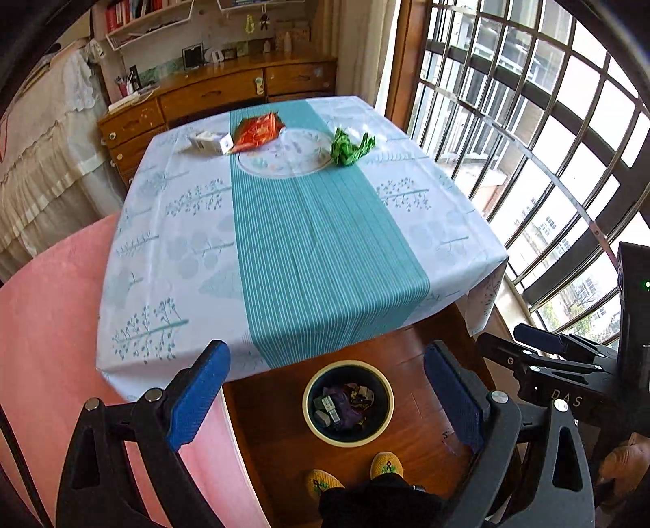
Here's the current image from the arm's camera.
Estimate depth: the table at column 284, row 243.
The camera is 13.0 in from the table at column 284, row 243.
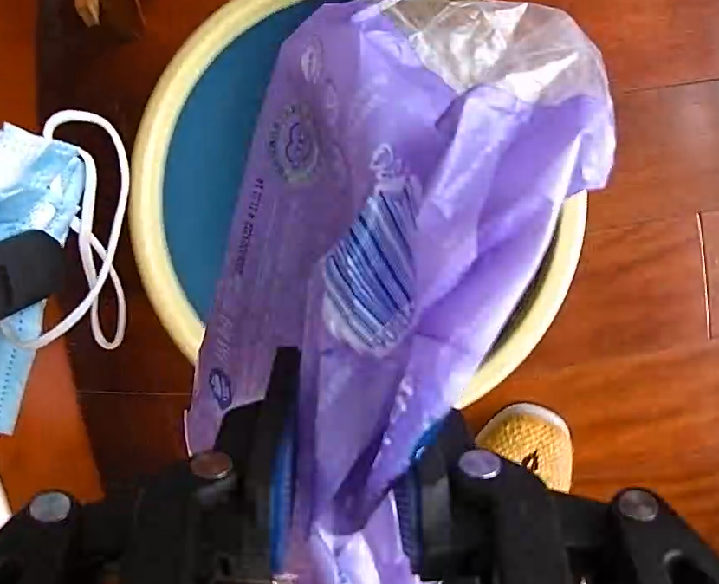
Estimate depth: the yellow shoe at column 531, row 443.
The camera is 17.4 in from the yellow shoe at column 531, row 443.
